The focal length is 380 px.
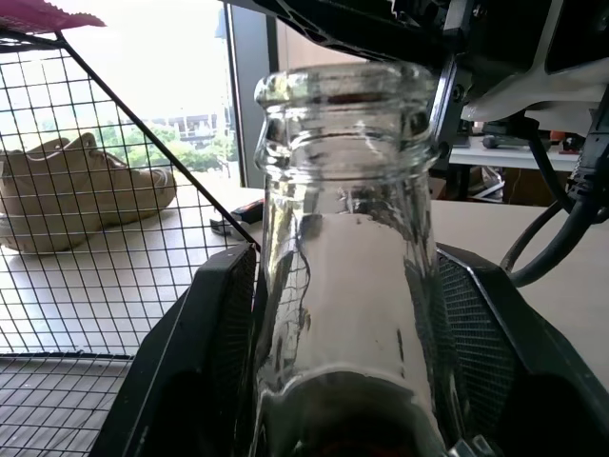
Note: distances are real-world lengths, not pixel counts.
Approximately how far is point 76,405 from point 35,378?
0.158ft

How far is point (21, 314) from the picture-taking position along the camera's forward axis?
0.321m

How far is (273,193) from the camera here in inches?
2.98

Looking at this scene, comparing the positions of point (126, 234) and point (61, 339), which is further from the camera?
point (126, 234)

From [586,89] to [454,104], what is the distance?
4.2 cm

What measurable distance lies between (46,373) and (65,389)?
27 mm

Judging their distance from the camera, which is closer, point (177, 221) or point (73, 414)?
point (73, 414)

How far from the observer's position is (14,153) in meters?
0.400

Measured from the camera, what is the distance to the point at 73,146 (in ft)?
1.458

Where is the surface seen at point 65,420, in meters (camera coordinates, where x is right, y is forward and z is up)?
(-0.140, 0.215, -0.110)

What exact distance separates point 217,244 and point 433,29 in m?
0.367

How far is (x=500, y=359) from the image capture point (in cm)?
6.1

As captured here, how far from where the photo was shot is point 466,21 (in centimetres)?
11.5

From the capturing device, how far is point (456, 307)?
7.4 cm

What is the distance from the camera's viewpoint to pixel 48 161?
41.9 cm

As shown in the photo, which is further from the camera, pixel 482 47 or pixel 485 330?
pixel 482 47

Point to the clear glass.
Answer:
(346, 238)

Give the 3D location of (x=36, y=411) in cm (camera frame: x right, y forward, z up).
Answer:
(-16.2, 22.2, -10.9)
